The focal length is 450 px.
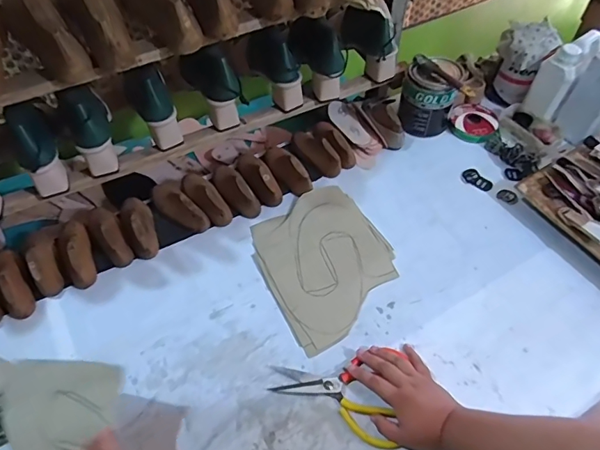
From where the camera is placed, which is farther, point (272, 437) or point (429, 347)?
point (429, 347)

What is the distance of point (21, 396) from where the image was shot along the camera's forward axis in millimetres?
592

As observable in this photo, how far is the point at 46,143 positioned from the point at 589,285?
0.92m

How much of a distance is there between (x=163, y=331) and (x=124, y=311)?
7.5 cm

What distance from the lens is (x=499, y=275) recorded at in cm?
76.8

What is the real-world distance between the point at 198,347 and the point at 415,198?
472mm

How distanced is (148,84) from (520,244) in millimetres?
688

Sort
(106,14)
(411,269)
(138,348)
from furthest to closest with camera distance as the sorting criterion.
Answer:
(411,269) > (138,348) > (106,14)

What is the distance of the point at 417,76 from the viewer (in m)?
0.89

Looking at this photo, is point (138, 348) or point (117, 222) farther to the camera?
point (117, 222)

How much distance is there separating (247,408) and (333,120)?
59.9 cm

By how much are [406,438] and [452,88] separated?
2.043 feet

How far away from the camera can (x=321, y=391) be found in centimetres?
66.3

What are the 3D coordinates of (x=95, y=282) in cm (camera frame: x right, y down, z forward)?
(-34.9, 9.8, 77.4)

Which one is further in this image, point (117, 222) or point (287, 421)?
point (117, 222)

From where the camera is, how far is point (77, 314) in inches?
28.97

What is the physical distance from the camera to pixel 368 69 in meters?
0.91

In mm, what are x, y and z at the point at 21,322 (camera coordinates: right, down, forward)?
(-447, 156, 728)

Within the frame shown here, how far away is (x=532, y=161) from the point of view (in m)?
0.91

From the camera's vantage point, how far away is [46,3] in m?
0.59

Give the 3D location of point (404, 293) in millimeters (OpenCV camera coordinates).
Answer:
(175, 115, 759)

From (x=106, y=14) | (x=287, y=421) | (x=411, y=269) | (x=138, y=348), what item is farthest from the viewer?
(x=411, y=269)

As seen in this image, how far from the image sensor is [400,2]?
0.89 metres
